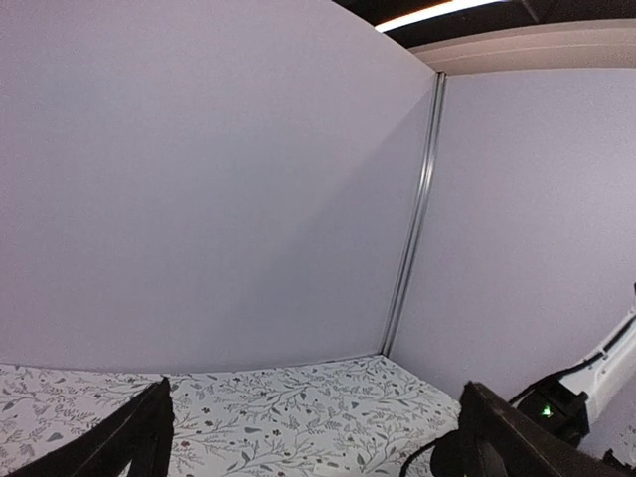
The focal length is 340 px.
| the spot at pixel (599, 110) distance from viewpoint | 581 mm |
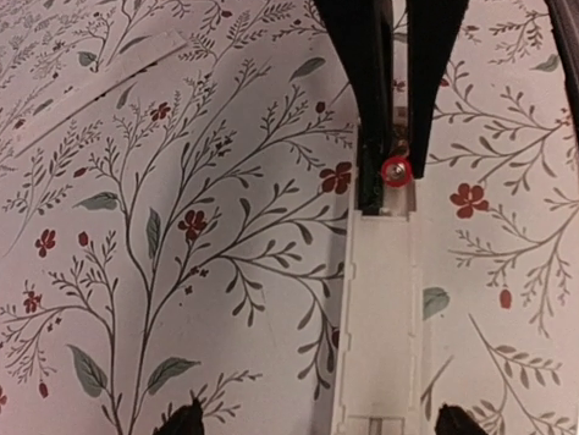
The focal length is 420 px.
| the spot at pixel (340, 427) distance from viewpoint | 124 mm |
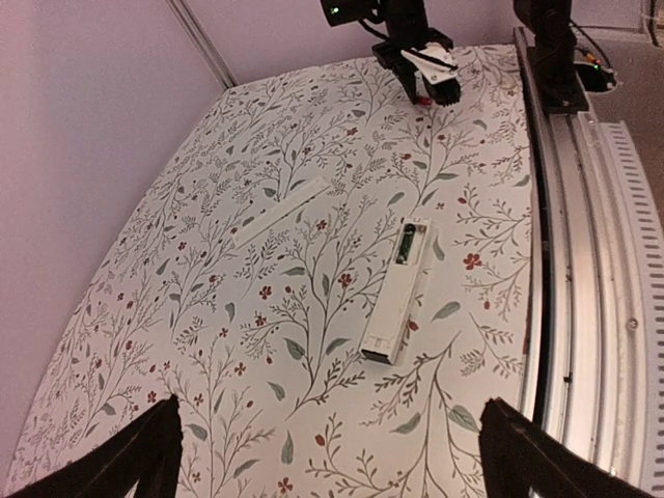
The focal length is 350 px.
| the spot at pixel (307, 60) distance from viewpoint | 779 mm |
